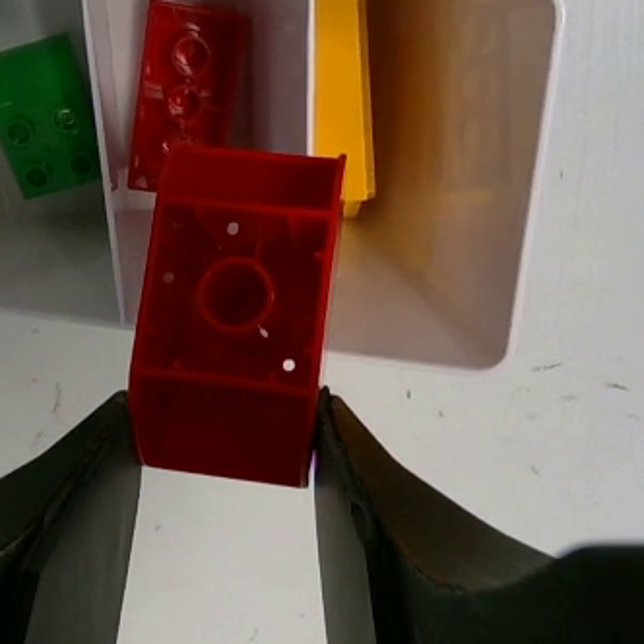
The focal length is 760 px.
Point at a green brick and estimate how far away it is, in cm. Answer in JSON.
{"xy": [33, 88], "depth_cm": 25.3}
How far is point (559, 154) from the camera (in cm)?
31.6
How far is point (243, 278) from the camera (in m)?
0.134
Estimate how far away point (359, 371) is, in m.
0.352
